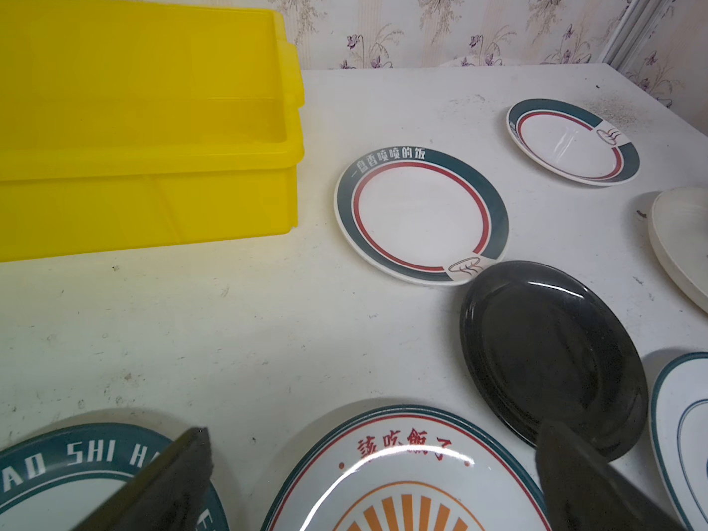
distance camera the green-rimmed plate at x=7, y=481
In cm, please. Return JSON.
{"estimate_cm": 20}
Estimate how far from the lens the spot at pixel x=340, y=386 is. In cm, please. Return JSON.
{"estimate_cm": 25}
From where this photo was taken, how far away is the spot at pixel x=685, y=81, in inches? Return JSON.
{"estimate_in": 23}
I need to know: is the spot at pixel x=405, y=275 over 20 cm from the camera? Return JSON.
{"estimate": true}
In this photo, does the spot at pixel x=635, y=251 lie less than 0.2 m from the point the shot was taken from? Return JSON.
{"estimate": false}
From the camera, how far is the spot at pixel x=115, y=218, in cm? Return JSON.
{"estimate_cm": 26}
